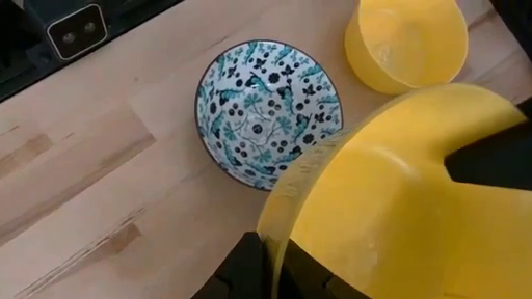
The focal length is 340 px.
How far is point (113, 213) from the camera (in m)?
0.279
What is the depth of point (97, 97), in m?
0.288
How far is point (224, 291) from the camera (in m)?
0.068
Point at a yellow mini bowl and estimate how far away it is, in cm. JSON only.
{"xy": [406, 34], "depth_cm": 36.5}
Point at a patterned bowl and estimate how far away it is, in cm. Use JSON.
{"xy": [267, 103], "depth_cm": 30.8}
